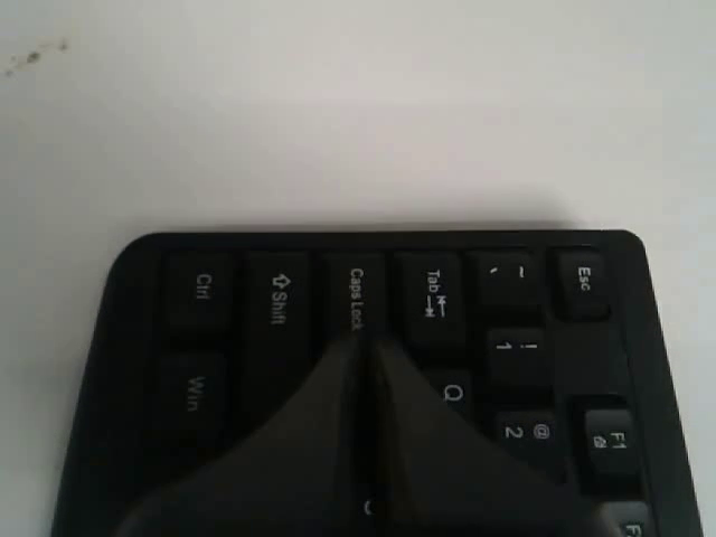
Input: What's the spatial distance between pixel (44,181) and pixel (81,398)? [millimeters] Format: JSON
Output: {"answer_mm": 67}
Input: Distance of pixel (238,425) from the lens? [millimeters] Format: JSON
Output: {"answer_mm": 124}
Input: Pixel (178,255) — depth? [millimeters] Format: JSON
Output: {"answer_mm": 139}
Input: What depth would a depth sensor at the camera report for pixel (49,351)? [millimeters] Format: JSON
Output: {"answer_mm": 144}
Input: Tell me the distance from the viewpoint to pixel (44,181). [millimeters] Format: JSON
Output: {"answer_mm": 160}
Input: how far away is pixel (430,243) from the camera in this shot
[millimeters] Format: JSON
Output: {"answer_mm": 143}
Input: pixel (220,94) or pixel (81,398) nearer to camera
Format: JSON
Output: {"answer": "pixel (81,398)"}
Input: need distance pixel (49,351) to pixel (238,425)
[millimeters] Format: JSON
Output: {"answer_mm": 58}
